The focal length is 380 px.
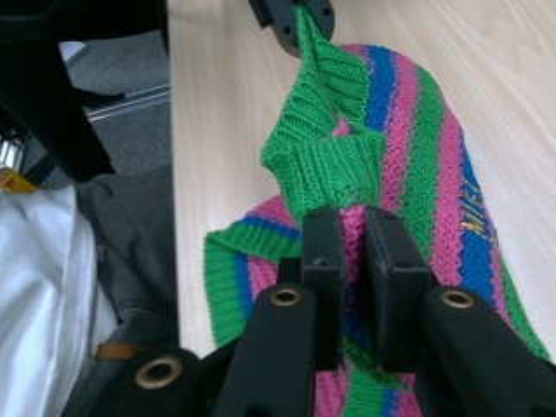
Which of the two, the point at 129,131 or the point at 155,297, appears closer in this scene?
the point at 155,297

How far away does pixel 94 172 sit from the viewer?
52.8cm

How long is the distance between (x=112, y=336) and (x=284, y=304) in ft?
0.91

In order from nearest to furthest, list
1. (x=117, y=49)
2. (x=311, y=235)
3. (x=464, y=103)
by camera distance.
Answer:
(x=311, y=235)
(x=464, y=103)
(x=117, y=49)

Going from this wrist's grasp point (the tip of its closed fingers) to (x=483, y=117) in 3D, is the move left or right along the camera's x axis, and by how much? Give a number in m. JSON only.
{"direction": "right", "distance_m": 0.108}

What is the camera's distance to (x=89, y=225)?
1.136 feet

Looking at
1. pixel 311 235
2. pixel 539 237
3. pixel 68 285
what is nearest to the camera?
pixel 311 235

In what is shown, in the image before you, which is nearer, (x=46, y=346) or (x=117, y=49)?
(x=46, y=346)

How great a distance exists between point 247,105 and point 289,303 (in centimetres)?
22.5

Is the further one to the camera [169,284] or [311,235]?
[169,284]

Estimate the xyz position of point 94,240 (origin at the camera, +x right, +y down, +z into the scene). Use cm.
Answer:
(-15.3, 2.7, 33.2)

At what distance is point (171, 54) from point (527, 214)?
289 millimetres

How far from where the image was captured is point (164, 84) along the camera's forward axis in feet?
4.25

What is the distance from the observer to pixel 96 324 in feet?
0.99

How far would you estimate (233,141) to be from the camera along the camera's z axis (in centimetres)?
25.8

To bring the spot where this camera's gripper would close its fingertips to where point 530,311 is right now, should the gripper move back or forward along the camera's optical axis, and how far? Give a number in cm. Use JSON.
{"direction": "forward", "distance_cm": 5.2}

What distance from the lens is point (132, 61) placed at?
1.39 metres

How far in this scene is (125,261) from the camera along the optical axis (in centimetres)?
33.9

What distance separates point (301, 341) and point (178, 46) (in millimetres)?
323

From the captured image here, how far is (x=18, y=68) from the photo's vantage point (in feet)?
1.26

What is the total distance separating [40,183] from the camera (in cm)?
121.5

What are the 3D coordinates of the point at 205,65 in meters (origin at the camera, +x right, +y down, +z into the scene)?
(-0.056, -0.114, 0.306)

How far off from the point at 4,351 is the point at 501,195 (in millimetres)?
316

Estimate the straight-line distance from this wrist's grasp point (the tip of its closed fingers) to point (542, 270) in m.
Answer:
0.13

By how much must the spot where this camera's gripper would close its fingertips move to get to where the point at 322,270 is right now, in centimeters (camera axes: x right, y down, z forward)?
(-1.0, 0.6, -3.7)

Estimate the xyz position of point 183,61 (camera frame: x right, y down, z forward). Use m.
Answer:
(-0.076, -0.120, 0.314)

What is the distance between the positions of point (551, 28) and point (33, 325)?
0.41m
